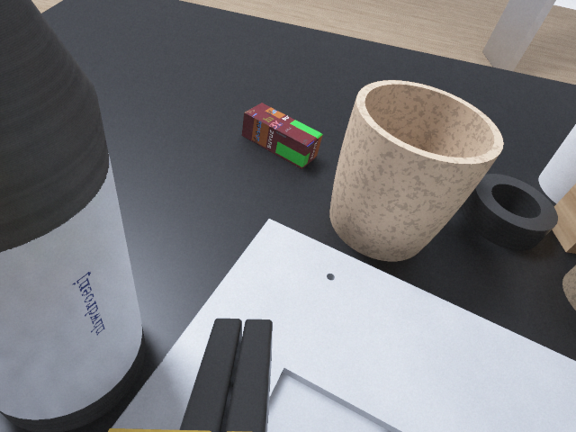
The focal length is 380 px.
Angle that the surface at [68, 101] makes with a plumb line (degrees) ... 23
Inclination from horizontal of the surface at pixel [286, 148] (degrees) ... 90
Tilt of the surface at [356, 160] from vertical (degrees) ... 2
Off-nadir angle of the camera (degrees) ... 45
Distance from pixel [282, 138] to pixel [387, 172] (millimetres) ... 103
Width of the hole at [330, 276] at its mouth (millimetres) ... 4
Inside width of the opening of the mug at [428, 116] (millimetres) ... 64
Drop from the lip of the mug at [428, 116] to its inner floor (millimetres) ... 73
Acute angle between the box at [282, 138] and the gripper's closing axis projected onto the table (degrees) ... 33
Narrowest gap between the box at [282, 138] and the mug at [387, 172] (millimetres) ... 29
